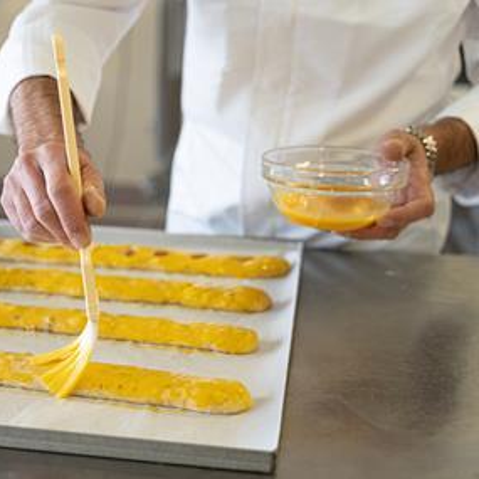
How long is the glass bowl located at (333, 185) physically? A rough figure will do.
About 13 cm
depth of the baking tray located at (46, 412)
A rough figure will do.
About 125 cm
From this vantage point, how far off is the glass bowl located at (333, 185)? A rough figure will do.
About 145 cm
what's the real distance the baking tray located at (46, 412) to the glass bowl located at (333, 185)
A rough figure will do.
About 39 cm
